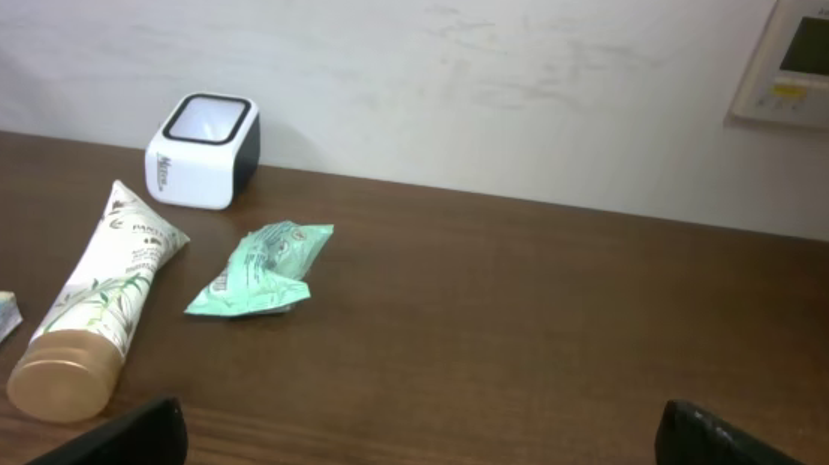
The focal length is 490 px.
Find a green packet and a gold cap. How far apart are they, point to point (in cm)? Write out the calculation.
Green packet: pixel (259, 286), depth ≈ 35.0 cm
Gold cap: pixel (62, 380), depth ≈ 26.6 cm
Offset across the image ≈ 9.4 cm
Depth offset = 35.0 − 26.6 = 8.4 cm
Distance = √(offset across the image² + depth offset²) = √(9.4² + 8.4²) = 12.6 cm
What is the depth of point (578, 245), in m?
0.534
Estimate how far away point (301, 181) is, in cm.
59.5
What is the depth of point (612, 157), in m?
0.589
